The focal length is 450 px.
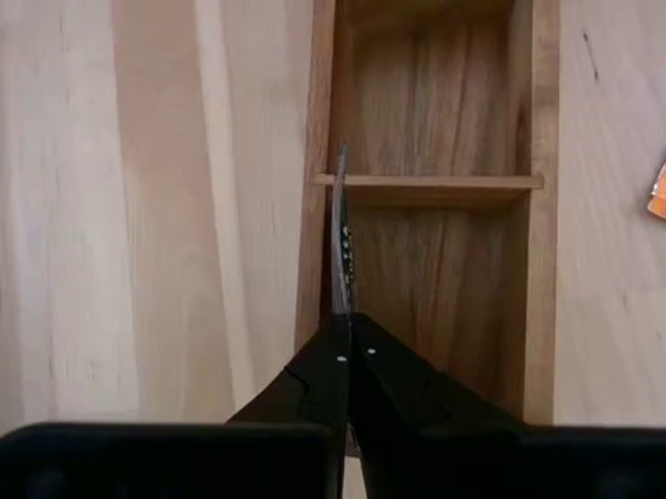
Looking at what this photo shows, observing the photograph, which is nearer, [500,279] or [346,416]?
[346,416]

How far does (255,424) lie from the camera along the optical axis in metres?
0.035

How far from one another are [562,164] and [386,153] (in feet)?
0.229

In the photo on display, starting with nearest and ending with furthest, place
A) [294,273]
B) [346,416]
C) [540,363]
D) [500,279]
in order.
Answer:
[346,416] → [540,363] → [500,279] → [294,273]

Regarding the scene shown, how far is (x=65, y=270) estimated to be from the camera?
21.9 cm

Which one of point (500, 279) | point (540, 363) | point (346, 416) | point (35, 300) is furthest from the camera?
point (35, 300)

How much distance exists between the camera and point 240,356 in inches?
7.83

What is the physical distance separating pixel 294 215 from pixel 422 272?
2.46 inches

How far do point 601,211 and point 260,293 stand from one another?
0.143 metres

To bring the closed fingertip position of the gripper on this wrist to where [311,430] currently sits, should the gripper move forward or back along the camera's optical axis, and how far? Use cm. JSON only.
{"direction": "back", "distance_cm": 7.5}

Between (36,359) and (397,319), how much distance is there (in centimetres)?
18.2

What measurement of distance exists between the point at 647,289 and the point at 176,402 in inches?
7.86

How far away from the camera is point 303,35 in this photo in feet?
0.689

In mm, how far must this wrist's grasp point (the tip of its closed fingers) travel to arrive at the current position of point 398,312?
69

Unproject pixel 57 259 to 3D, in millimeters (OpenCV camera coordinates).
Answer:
(-141, 5, 221)

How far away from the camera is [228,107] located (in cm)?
21.3

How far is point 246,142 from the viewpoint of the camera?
21.0cm

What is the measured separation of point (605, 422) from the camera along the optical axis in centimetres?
17.2

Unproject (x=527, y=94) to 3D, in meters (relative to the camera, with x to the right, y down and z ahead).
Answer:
(0.062, -0.049, 0.146)

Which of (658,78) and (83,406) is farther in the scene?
(83,406)

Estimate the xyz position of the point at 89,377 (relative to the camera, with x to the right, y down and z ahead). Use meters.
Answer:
(-0.119, 0.063, 0.211)

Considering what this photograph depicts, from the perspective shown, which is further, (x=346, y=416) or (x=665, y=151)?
(x=665, y=151)

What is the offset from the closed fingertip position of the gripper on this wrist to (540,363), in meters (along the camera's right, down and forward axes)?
(0.055, 0.013, 0.021)

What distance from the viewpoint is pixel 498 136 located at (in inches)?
7.15

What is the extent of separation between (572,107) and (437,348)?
11.1cm

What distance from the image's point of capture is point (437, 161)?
0.185 m

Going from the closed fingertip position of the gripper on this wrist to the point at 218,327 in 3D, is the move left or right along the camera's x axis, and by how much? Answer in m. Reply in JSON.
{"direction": "left", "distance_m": 0.056}
